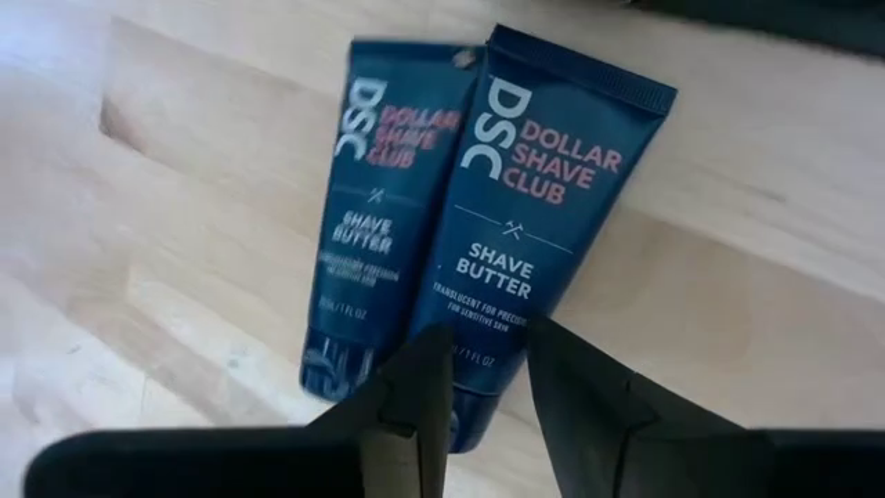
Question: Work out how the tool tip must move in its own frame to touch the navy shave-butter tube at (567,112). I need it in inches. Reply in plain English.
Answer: The hand-frame displacement from the fingertips to the navy shave-butter tube at (567,112) is 0.7 in to the right, 2.0 in up and 0.3 in forward.

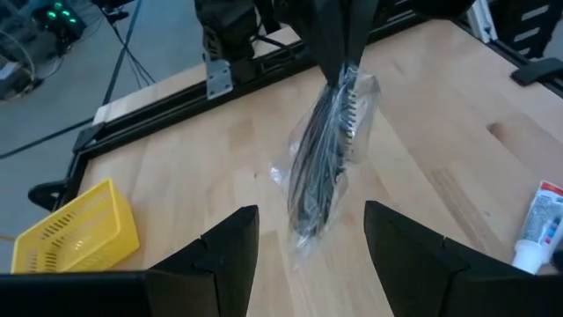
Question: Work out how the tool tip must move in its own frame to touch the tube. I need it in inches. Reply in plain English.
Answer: The hand-frame displacement from the fingertips to the tube is 8.5 in to the right, 3.3 in down and 4.6 in forward.

